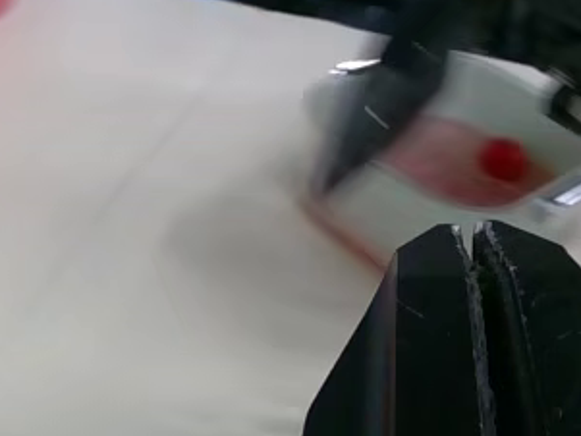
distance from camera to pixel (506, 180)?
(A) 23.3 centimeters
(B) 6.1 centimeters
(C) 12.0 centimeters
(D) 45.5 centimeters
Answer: D
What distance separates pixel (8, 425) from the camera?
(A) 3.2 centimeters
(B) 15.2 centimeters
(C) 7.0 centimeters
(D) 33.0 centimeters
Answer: D
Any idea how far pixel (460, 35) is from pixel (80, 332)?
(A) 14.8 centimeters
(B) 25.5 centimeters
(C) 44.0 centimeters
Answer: B
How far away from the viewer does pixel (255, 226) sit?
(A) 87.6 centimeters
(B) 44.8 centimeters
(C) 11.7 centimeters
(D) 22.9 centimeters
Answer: B
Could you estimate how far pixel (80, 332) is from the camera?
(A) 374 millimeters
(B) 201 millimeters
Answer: A
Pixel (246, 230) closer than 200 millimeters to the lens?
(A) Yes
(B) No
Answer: B
